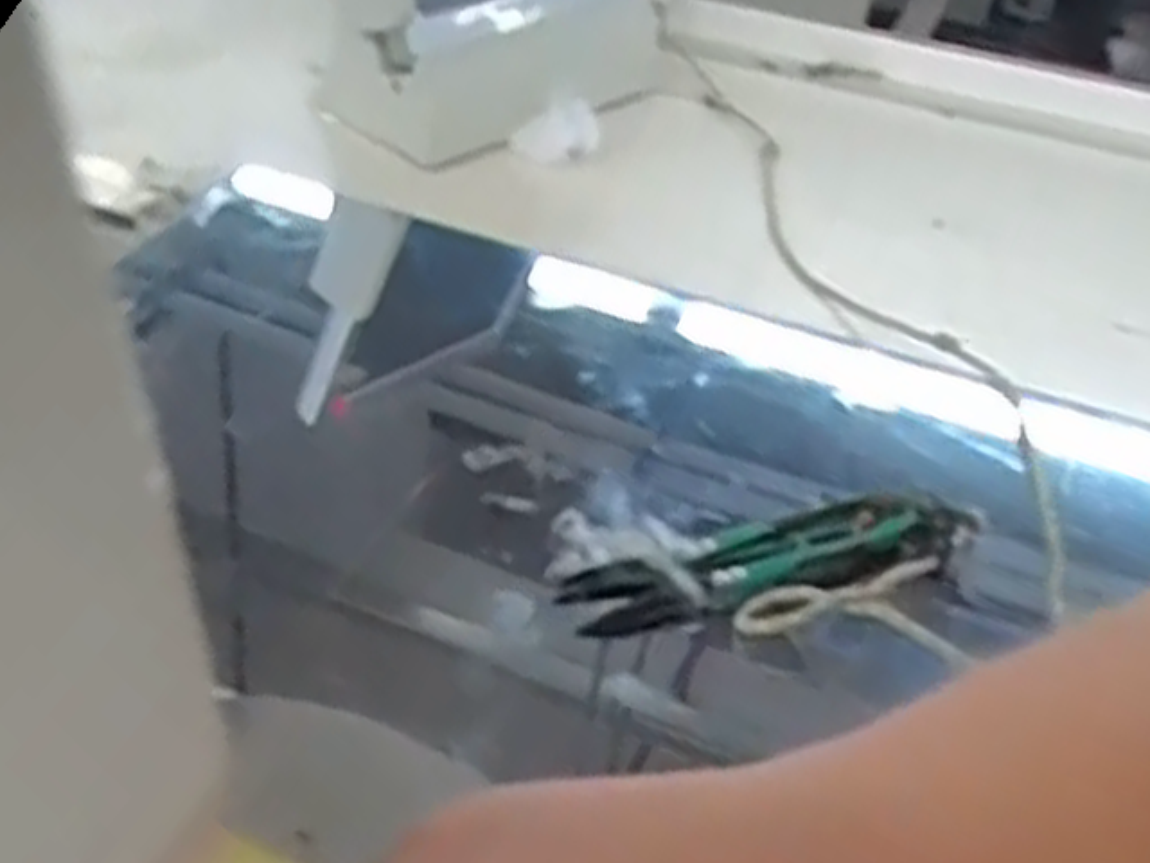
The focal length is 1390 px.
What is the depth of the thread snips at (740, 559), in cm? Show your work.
Endpoints: (578, 628), (979, 527)
Physical size ≈ 11.6 cm
Apparent size = √((979 − 578)² + (628 − 527)²) = 414 px
Distance from the camera = focal length × physical size ÷ apparent size = 1390 × 11.6 ÷ 414 = 38.9 cm
